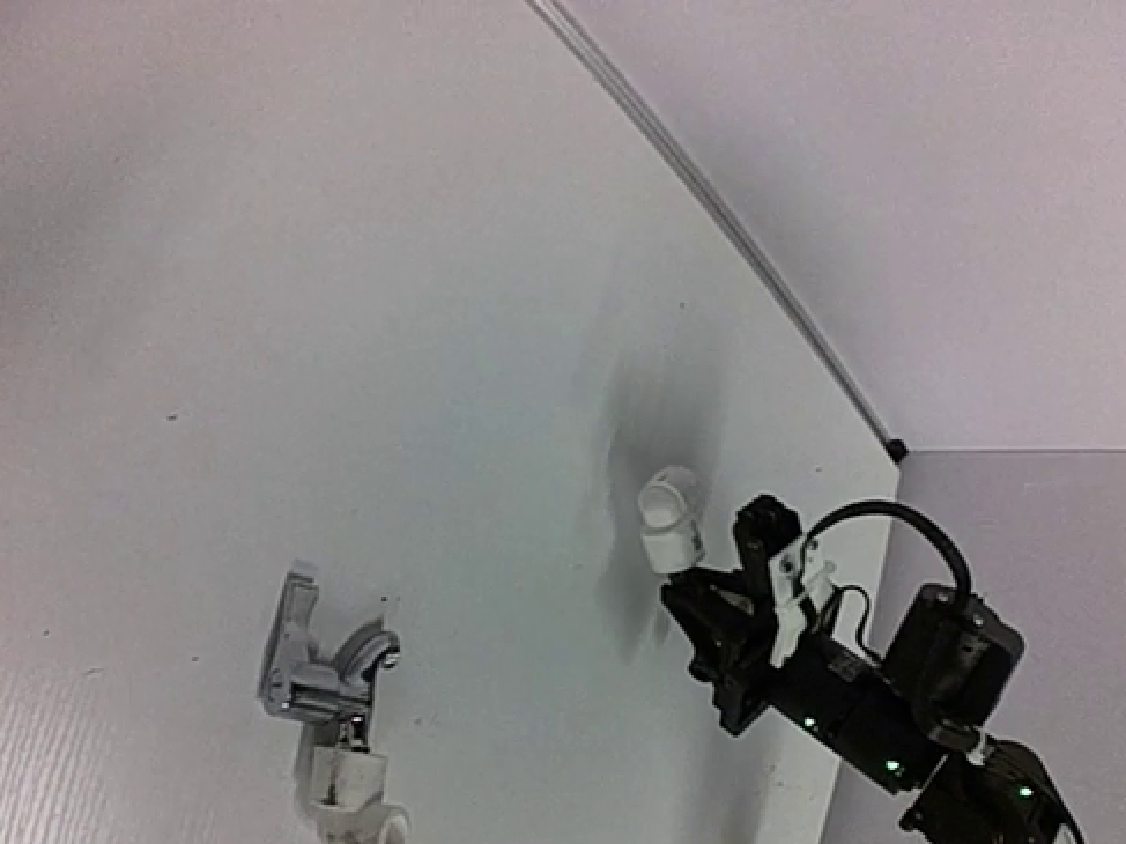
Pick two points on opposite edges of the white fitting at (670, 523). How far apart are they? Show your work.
Physical size ≈ 7.0 cm
Edges: (665, 471), (675, 572)
Apparent size = √((675 − 665)² + (572 − 471)²) = 101 px
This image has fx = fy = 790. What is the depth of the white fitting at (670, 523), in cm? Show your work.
Depth = focal length × physical size / apparent size = 790 × 7.0 / 101 = 54.8 cm
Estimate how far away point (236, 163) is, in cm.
31.9
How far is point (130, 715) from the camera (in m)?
0.291
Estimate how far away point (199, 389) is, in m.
0.316
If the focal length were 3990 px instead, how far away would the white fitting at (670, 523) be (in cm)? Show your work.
Depth = focal length × physical size / apparent size = 3990 × 7.0 / 101 = 276.5 cm
